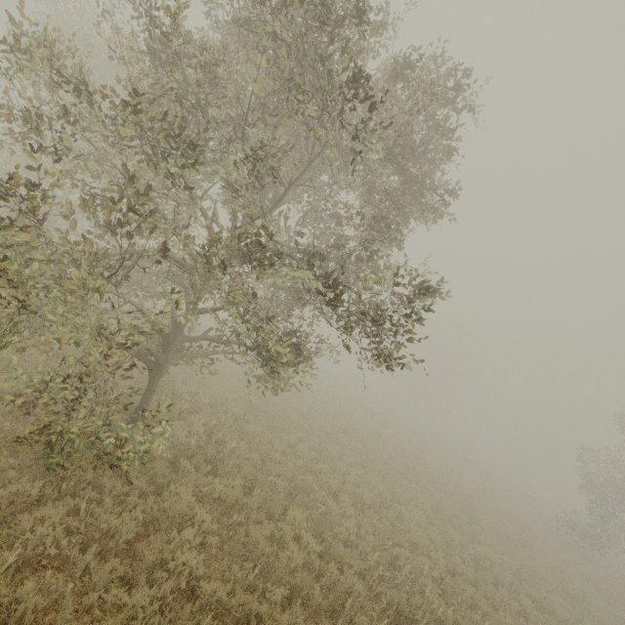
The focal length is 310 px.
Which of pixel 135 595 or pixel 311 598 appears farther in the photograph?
pixel 311 598

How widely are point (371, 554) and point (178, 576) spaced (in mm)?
4952

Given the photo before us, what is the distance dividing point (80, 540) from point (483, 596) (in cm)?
1151

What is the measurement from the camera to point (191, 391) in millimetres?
11266

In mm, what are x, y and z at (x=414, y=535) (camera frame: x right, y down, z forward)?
(3536, 7732, 10828)

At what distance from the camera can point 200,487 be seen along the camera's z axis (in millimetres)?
7430

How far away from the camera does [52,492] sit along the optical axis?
5309 mm

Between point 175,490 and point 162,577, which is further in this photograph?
point 175,490

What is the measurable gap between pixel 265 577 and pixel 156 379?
4974 mm

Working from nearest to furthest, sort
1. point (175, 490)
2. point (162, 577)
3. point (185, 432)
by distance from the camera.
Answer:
point (162, 577)
point (175, 490)
point (185, 432)

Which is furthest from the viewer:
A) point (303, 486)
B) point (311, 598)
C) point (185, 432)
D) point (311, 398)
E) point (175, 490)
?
point (311, 398)

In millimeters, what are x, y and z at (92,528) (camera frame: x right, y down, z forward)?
(-3504, 3442, 4973)

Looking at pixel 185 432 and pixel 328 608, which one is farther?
pixel 185 432

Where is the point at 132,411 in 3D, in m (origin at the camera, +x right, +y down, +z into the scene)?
(-4.62, 2.54, 8.02)

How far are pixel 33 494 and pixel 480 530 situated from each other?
1755cm

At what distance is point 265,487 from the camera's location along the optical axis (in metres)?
8.45

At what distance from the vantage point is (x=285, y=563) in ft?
19.8

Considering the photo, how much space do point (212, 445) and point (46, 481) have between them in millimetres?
4190

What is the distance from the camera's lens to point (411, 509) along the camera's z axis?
1261 centimetres

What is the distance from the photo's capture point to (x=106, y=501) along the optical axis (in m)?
5.66
